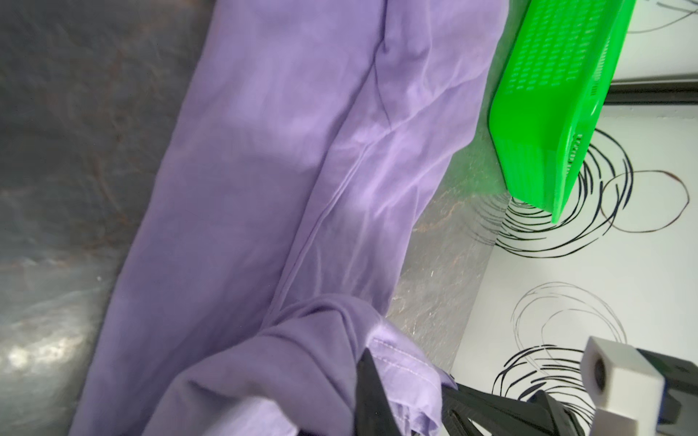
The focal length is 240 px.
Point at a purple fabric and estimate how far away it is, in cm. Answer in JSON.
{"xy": [331, 108], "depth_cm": 12.9}
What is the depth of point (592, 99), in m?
0.482
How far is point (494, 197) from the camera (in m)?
0.475
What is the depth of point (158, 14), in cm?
8.6
